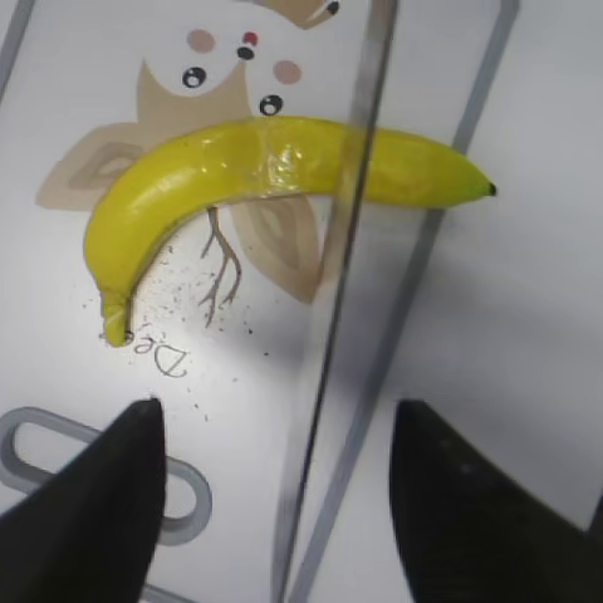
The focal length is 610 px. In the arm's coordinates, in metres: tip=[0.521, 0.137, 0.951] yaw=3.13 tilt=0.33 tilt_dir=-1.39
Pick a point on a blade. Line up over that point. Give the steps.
Blade: pixel (352, 179)
Going straight down, the gripper lands at: (296, 338)
Gap right in the picture ≈ 0.024 m
Gap up in the picture ≈ 0.072 m
Picture right, in the arm's axes = (cos(yaw), sin(yaw)) = (cos(3.13), sin(3.13)) = (-1.000, 0.012)
Picture up, in the arm's axes = (-sin(yaw), cos(yaw)) = (-0.012, -1.000)
Move = gap right × picture right + gap up × picture up = 0.024 × (-1.000, 0.012) + 0.072 × (-0.012, -1.000) = (-0.025, -0.072) m
Goal = tip + move = (0.521, 0.137) + (-0.025, -0.072) = (0.496, 0.065) m
Distance to move = √((-0.025)² + (-0.072)²) = 0.076 m
Lined up before moving (within 0.02 m)? 0.076 ≥ 0.02, so no
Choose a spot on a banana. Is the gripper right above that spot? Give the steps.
Banana: pixel (265, 157)
Going straight down, the gripper lands at: (296, 338)
Gap right in the picture ≈ -0.014 m
Gap up in the picture ≈ 0.082 m
Picture right, in the arm's axes = (cos(yaw), sin(yaw)) = (cos(3.13), sin(3.13)) = (-1.000, 0.012)
Picture up, in the arm's axes = (-sin(yaw), cos(yaw)) = (-0.012, -1.000)
Move = gap right × picture right + gap up × picture up = -0.014 × (-1.000, 0.012) + 0.082 × (-0.012, -1.000) = (0.013, -0.082) m
Goal = tip + move = (0.521, 0.137) + (0.013, -0.082) = (0.534, 0.055) m
Distance to move = √(0.013² + (-0.082)²) = 0.083 m
Lined up (within 0.02 m)? 0.083 ≥ 0.02, so no
